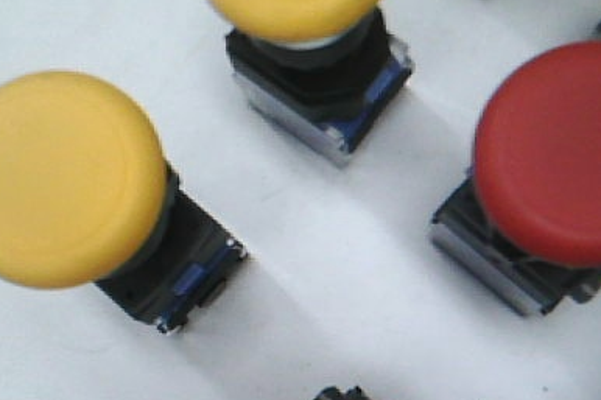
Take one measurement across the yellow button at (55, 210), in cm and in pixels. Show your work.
True size ≈ 3.7 cm
Opposite edges: (55, 72), (55, 287)
Size in the image = 287 - 72 = 215 px
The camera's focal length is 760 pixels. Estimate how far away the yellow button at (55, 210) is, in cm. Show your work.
Distance = focal length × true size / size in the image = 760 × 3.7 / 215 = 13.1 cm
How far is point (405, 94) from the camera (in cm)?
20.8
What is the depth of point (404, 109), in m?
0.208
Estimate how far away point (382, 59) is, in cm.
17.4
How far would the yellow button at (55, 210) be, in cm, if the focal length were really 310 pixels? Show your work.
Distance = focal length × true size / size in the image = 310 × 3.7 / 215 = 5.3 cm
